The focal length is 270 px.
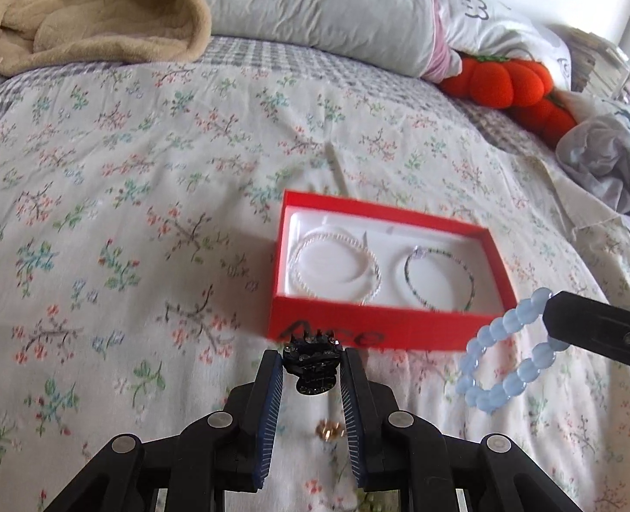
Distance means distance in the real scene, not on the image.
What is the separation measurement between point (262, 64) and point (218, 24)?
269 millimetres

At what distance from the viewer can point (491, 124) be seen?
0.64 metres

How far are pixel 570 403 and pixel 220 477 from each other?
34.2cm

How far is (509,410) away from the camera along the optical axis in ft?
0.68

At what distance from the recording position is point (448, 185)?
0.43 meters

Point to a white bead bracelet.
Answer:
[335, 266]

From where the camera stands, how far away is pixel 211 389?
181 millimetres

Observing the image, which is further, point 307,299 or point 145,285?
point 145,285

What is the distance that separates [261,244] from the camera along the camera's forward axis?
26.6 centimetres

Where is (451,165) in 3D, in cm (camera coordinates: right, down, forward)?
(21.6, -14.5, 45.7)

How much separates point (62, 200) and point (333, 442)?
1.043 feet

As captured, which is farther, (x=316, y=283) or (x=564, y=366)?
(x=564, y=366)

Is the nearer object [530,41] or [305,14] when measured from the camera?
[305,14]

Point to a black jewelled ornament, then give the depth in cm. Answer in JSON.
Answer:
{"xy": [312, 364], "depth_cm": 11.6}

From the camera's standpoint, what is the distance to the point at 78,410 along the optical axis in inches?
5.53

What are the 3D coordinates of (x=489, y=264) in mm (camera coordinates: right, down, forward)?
(149, 6, 243)

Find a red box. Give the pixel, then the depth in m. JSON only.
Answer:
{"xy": [383, 329], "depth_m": 0.201}

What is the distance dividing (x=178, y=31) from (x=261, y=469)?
60.1cm

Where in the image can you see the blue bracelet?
(504, 353)

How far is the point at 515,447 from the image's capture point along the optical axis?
0.06 meters

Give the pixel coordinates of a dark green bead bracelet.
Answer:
[439,279]

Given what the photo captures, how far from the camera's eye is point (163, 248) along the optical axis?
238mm
